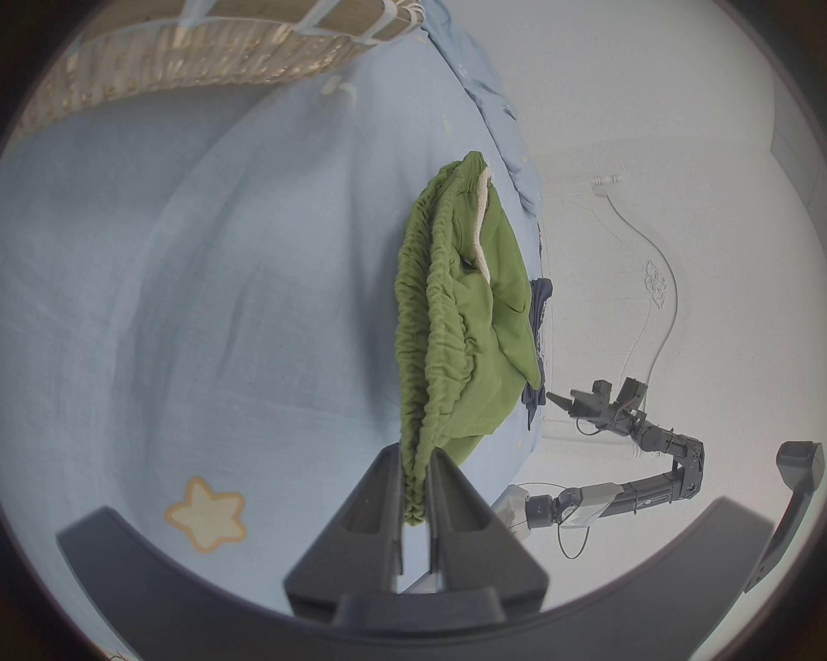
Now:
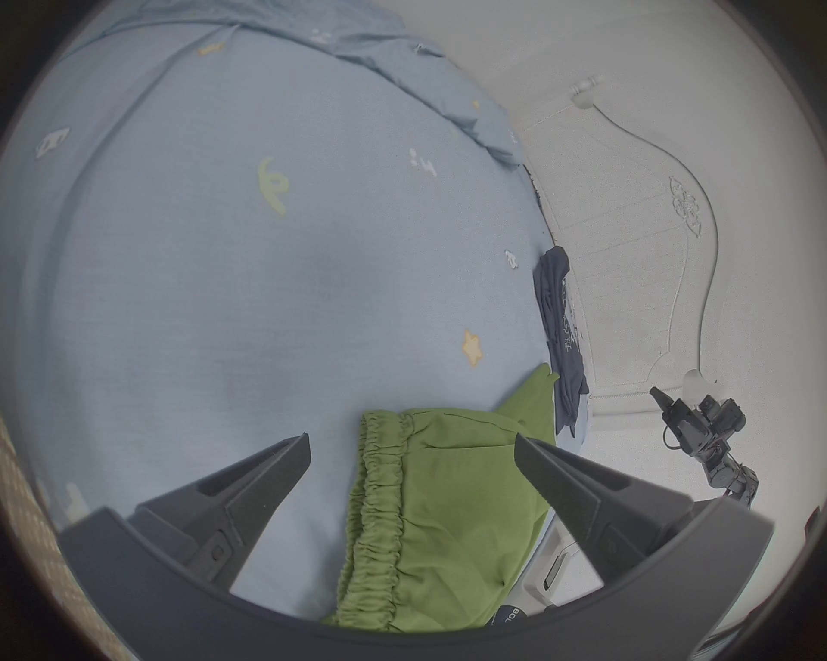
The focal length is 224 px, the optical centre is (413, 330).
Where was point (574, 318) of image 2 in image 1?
[542, 348]
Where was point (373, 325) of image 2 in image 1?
hidden
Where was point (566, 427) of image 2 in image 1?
[525, 413]
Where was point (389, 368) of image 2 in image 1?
hidden
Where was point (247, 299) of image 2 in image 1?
[437, 148]
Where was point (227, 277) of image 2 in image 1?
[433, 136]
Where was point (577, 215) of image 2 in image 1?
[566, 271]
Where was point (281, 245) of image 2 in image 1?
[448, 146]
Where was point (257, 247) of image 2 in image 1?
[442, 139]
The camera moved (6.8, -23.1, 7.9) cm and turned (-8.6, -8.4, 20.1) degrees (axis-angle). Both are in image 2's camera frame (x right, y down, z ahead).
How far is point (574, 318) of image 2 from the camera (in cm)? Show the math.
Same point in image 1: (542, 348)
Lens distortion: too large to triangulate
Estimated depth ≈ 73.0 cm
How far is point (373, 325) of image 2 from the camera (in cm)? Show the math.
Same point in image 1: hidden, so can't triangulate
Estimated depth ≈ 15.8 cm
